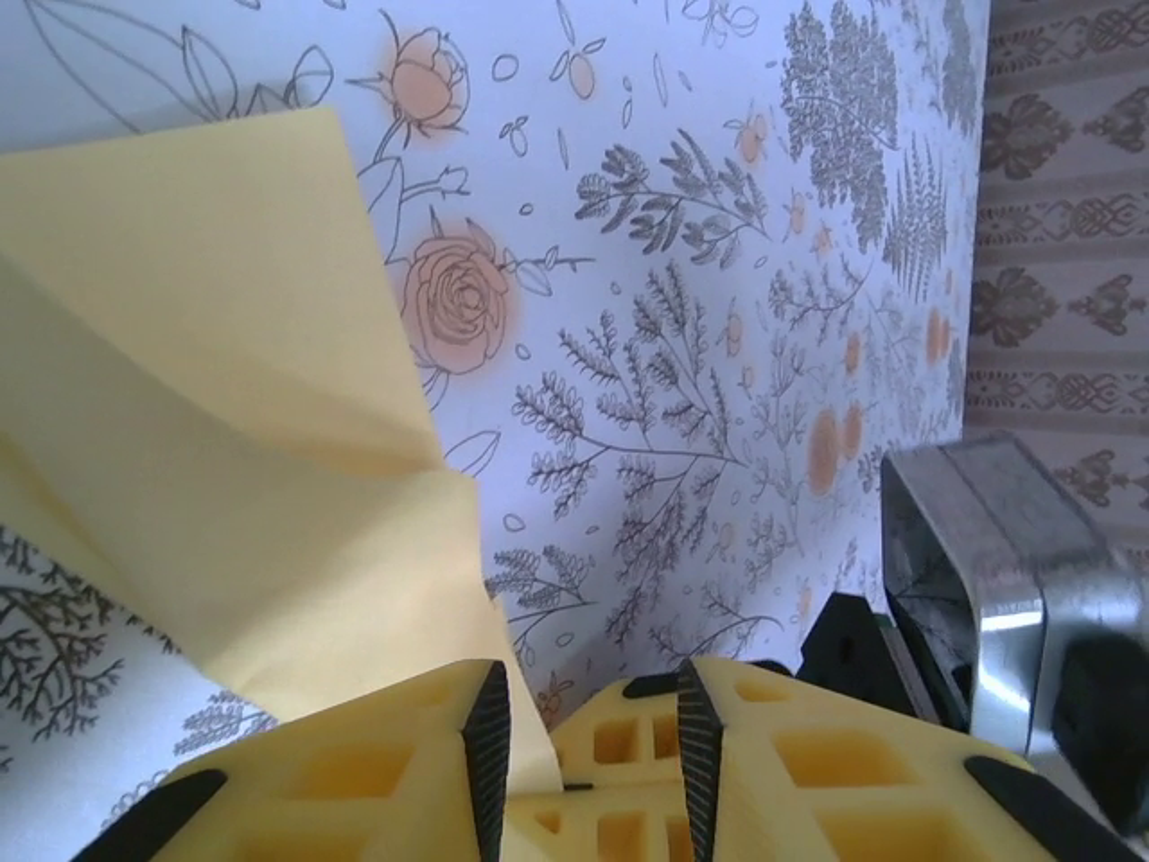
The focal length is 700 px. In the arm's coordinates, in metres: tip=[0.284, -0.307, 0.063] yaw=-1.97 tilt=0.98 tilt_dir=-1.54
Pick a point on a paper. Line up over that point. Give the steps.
Paper: pixel (221, 448)
Going straight down, the gripper lands at: (436, 636)
Gap right in the picture ≈ -0.034 m
Gap up in the picture ≈ 0.034 m
Picture right, in the arm's axes = (cos(yaw), sin(yaw)) = (cos(-1.97), sin(-1.97)) = (-0.389, -0.921)
Picture up, in the arm's axes = (-sin(yaw), cos(yaw)) = (0.921, -0.389)
Move = gap right × picture right + gap up × picture up = -0.034 × (-0.389, -0.921) + 0.034 × (0.921, -0.389) = (0.045, 0.018) m
New position = tip + move = (0.284, -0.307) + (0.045, 0.018) = (0.329, -0.289) m
Length of the move = √(0.045² + 0.018²) = 0.048 m
Lined up already (within 0.02 m)? 0.048 ≥ 0.02, so no
